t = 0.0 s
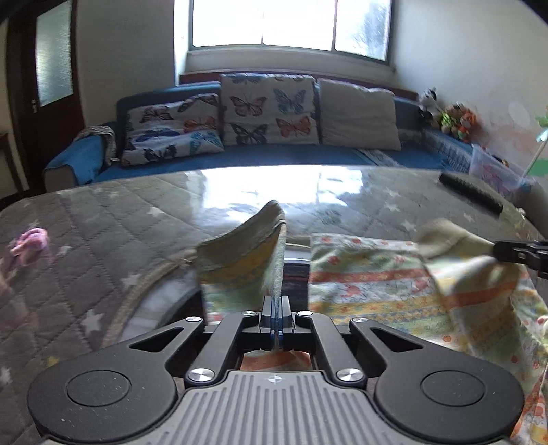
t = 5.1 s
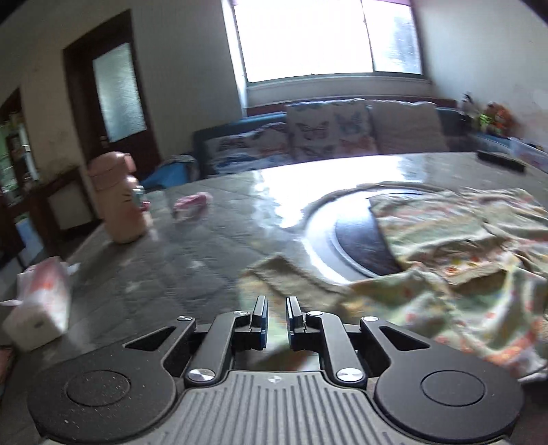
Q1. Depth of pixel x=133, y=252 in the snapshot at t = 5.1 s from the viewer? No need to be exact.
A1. 35 centimetres

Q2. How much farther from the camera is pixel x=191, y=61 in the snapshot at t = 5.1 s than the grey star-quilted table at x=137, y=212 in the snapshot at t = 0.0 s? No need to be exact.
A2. 124 centimetres

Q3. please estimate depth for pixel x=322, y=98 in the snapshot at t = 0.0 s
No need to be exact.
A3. 147 centimetres

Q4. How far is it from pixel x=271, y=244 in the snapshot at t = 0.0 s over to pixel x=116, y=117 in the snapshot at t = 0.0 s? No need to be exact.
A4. 186 centimetres

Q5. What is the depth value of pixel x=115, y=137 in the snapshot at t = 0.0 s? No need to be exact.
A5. 130 centimetres

